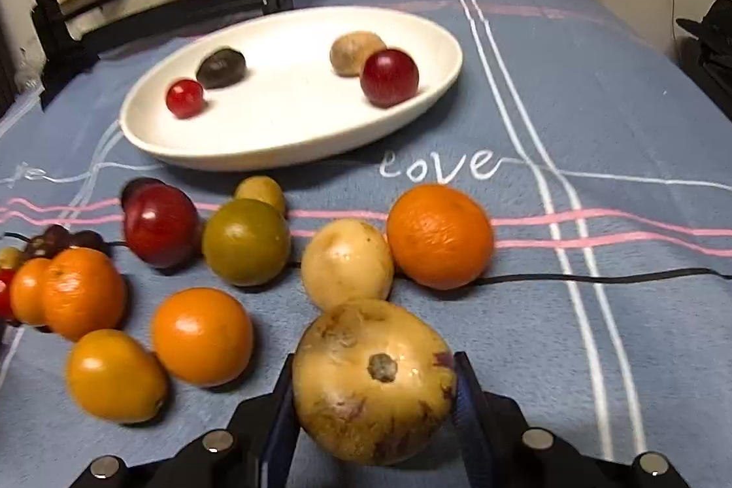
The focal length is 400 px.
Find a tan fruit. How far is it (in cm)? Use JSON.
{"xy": [372, 377], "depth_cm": 9.7}
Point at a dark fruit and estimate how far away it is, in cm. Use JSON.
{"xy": [390, 72], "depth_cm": 23.0}
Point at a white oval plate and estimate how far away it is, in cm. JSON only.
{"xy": [292, 111], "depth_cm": 26.2}
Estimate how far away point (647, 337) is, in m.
0.136
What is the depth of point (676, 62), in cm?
90.0
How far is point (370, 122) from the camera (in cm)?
19.2
